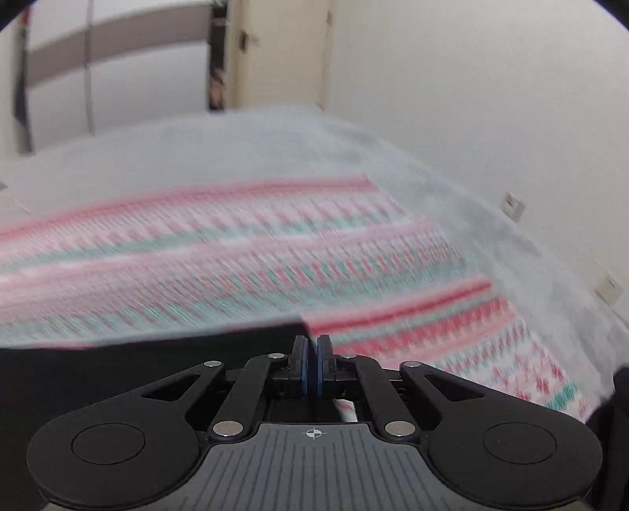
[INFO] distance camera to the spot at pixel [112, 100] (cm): 124.6
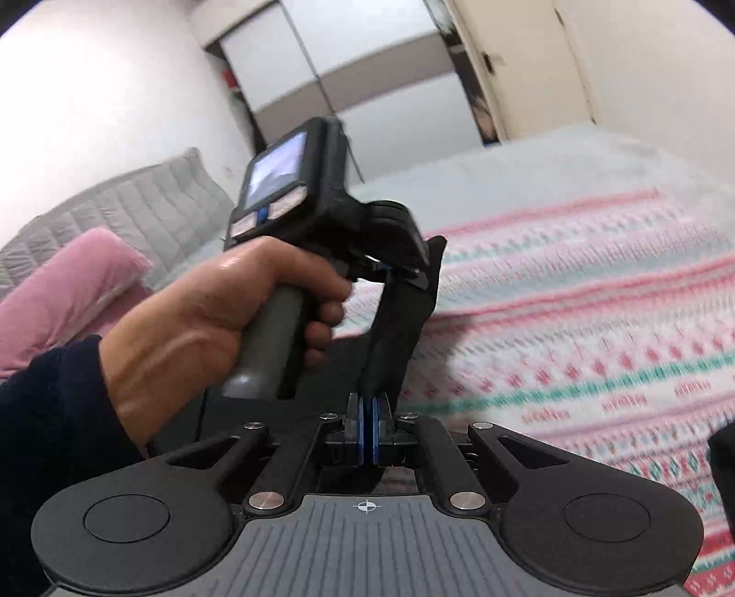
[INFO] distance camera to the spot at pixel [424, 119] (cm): 181.0
